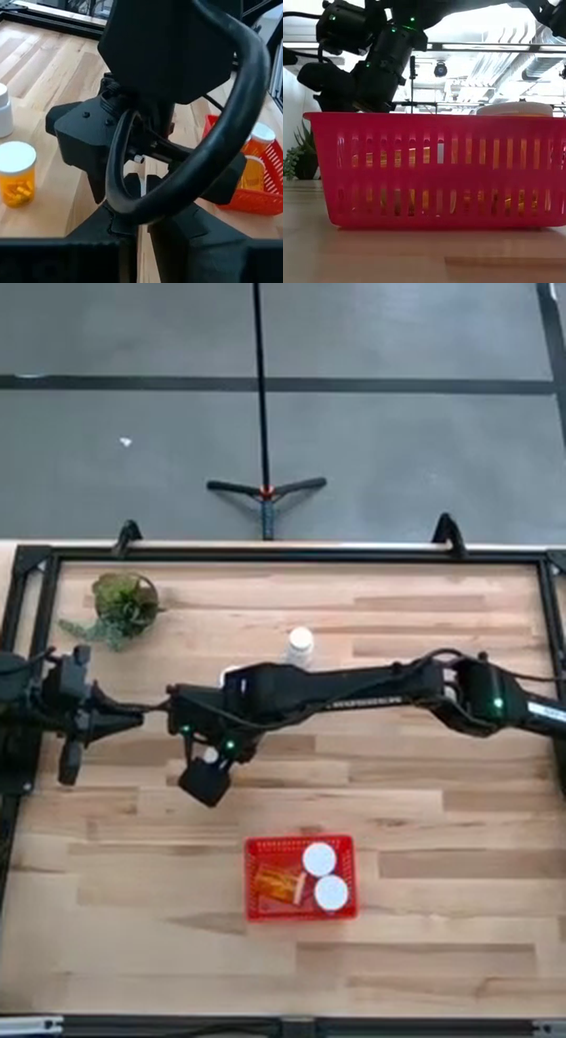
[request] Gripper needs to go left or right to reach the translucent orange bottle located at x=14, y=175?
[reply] left
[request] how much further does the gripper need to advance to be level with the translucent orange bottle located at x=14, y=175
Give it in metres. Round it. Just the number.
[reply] 0.13
